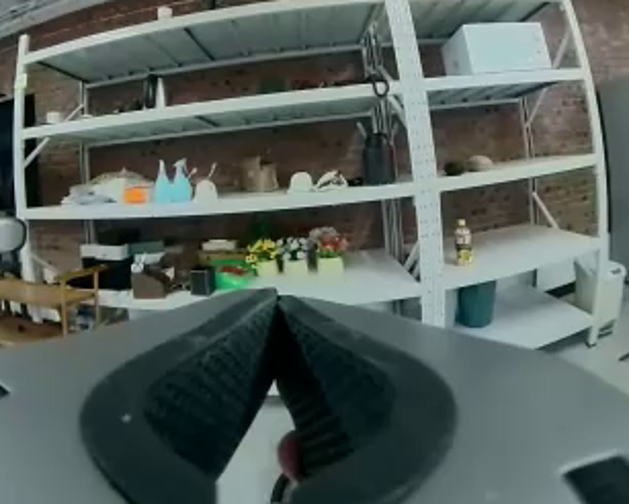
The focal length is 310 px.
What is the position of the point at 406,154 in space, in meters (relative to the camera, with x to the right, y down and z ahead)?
(0.583, -0.575, 1.840)

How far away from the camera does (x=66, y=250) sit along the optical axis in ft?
6.453

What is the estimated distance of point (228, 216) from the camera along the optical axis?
75.10 inches

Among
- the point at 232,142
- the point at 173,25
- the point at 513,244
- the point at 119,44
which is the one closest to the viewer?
the point at 173,25

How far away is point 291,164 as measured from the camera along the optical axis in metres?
1.826

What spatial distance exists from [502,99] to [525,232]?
0.839 metres

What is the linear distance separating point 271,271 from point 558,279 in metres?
1.968

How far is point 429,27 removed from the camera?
139.3 cm

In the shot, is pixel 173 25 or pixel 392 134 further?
pixel 392 134

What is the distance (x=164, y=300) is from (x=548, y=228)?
2.132 meters

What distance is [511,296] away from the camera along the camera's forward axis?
1919mm

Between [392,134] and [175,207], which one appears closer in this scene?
[175,207]

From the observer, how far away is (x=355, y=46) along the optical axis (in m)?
1.560

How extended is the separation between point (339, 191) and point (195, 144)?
1090mm

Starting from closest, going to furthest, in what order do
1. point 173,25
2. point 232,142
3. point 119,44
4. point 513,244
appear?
point 173,25, point 119,44, point 513,244, point 232,142

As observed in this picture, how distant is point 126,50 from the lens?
1205 mm

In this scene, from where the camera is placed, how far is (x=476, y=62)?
3.752ft

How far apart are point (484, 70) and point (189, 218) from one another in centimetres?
185.3

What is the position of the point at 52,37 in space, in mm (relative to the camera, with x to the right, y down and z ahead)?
(-2075, -1509, 1523)

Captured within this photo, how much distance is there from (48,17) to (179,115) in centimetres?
194.6

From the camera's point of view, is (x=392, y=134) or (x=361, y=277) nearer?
(x=361, y=277)

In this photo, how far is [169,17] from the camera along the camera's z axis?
1042 millimetres

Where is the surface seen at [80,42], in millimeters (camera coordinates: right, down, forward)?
(-1146, -936, 1016)
